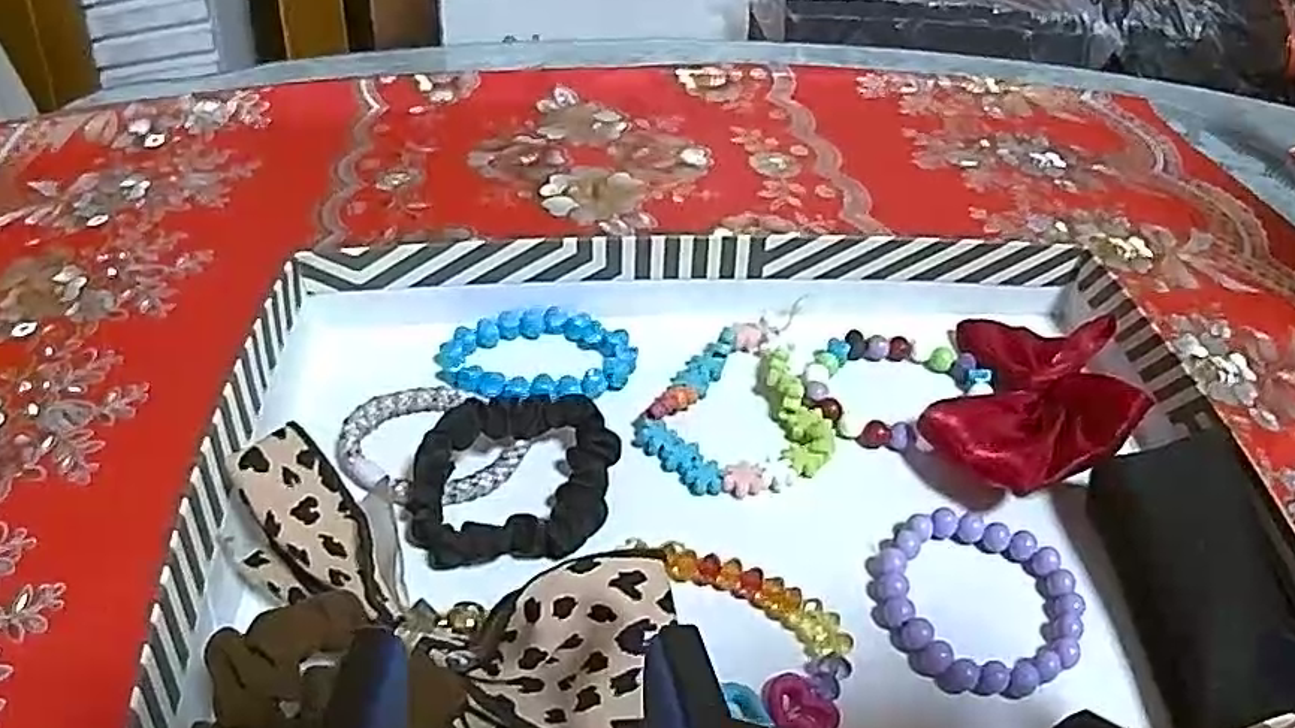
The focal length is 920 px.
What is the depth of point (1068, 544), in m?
0.264
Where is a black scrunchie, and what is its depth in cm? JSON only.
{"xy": [492, 420], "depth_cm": 29.6}
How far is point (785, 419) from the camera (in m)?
0.309
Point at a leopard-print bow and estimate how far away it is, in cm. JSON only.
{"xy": [549, 670], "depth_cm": 22.0}
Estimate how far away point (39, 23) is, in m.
1.017
